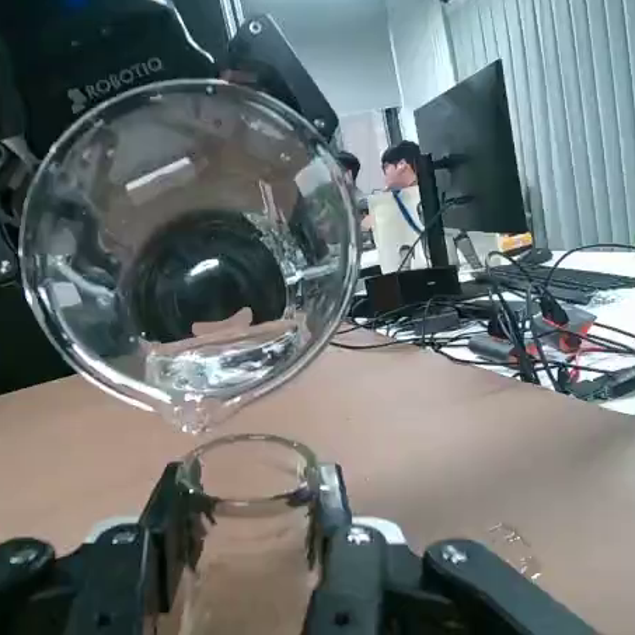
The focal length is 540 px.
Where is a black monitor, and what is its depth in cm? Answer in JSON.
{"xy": [474, 146], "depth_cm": 112.6}
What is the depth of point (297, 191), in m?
0.187
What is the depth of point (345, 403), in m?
0.740
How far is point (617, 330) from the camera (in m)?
0.745
